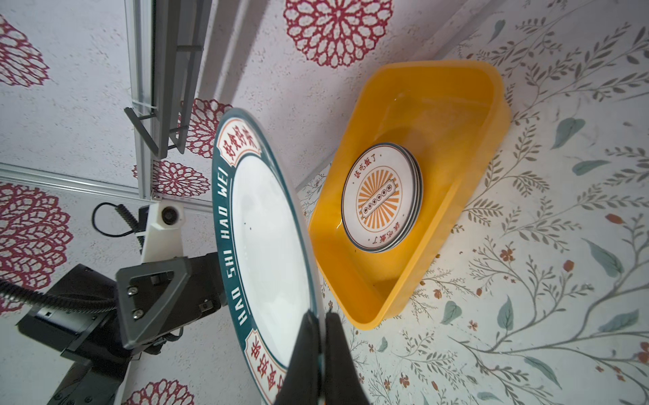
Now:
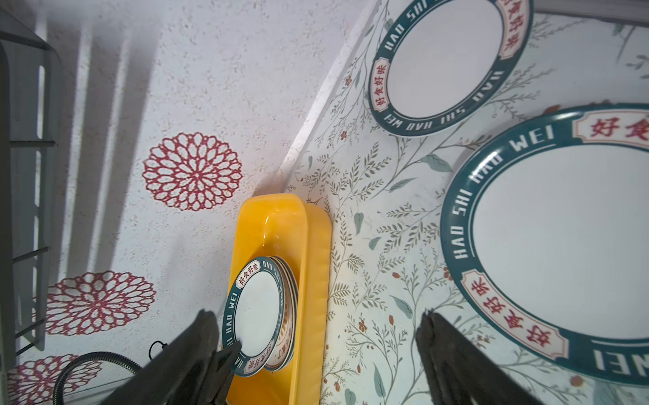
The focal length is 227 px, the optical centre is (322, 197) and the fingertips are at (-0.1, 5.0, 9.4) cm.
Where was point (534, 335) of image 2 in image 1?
out of view
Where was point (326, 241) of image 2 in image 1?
[496, 144]
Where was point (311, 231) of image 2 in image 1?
[490, 123]
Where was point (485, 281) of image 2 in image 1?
out of view
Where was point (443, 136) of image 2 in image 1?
out of view
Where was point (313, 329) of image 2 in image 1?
[438, 235]
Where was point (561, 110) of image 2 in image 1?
out of view
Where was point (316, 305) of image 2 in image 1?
[452, 213]
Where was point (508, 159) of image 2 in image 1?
out of view
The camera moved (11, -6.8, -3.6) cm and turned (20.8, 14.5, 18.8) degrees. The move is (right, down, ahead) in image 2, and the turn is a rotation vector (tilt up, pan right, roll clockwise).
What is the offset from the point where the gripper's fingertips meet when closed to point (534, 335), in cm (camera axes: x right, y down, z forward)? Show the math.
Same point in image 1: out of view, so can't triangulate
Depth ≈ 17.8 cm
Right of the camera ≈ 16.7 cm
Down from the camera ≈ 10.2 cm
Offset = (right, down, depth) - fingertips = (16.7, 10.2, 17.8) - (-0.1, 5.0, 9.4) = (16.8, 5.2, 8.4) cm
Would closing now pinch that exact spot? no
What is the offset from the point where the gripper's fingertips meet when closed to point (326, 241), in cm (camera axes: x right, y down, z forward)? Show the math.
Same point in image 1: (496, 144)
Lens distortion: small
Corrected for the turn = (496, 144) rotated by (-20.8, -14.5, -18.8) degrees = (404, 192)
Parallax in x = 404 - 326 = 78 px
Pixels from centre = 404 - 322 = 82 px
Depth = (focal length * move right - pixels from centre * move ahead) / parallax = (227 * 11 - 82 * (-3.6)) / 78 = (2497 - (-295.2)) / 78 = 2792.2 / 78 = 35.8 cm
Right of the camera ≈ 0.5 cm
Down from the camera ≈ 6.5 cm
Offset = (right, down, depth) - fingertips = (0.5, 6.5, 35.8) - (-0.1, 5.0, 9.4) = (0.6, 1.5, 26.4) cm
Would closing now pinch that exact spot? no
